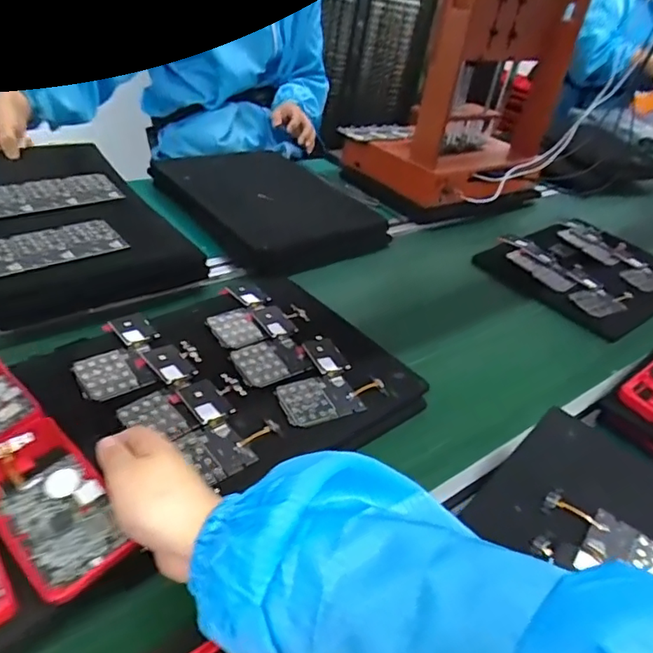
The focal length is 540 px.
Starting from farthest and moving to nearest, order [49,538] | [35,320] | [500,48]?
1. [500,48]
2. [35,320]
3. [49,538]

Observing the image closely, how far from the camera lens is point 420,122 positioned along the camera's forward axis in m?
0.943

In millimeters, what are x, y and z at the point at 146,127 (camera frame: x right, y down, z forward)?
(-444, -484, 1336)

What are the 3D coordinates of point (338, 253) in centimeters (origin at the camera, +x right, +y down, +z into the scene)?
(1.8, -11.2, 84.2)

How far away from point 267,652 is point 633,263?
0.912 metres

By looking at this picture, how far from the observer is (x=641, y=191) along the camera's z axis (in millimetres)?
1410

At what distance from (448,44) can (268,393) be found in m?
0.659

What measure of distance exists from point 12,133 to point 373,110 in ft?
4.839

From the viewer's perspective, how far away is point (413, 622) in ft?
0.821

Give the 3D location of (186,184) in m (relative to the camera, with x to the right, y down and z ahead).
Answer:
(-0.222, -0.223, 0.858)

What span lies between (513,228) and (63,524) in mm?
991

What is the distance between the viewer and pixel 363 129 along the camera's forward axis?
3.661 feet

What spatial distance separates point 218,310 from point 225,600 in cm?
39.4

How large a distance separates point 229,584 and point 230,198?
67.2 centimetres

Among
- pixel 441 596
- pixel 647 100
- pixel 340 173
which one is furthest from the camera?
pixel 647 100

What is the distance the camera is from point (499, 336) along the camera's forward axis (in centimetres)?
78.8

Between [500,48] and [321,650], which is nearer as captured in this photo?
[321,650]

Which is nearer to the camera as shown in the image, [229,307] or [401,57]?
[229,307]

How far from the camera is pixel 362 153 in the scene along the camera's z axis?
1080mm

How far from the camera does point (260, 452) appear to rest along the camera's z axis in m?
0.463

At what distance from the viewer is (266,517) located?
0.271 meters

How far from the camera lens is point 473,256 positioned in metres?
0.899

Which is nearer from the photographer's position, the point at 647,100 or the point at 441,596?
the point at 441,596
